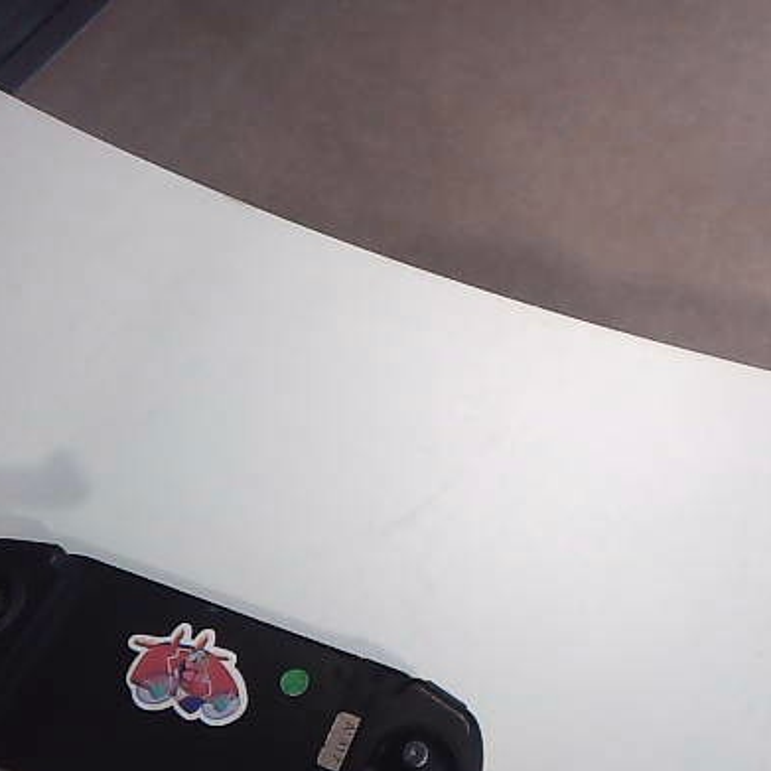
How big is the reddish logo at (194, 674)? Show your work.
Physical size ≈ 4.1 cm
Endpoints: (127, 674), (241, 674)
Size in pixels = 241 - 127 = 114 px
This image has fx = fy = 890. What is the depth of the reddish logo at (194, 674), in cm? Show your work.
Distance = focal length · physical size / size in pixels = 890 · 4.1 / 114 = 32.0 cm
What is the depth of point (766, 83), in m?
1.553
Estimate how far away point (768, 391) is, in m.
0.400
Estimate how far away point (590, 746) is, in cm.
33.5
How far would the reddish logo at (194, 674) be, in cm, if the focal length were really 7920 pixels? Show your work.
Distance = focal length · physical size / size in pixels = 7920 · 4.1 / 114 = 284.8 cm
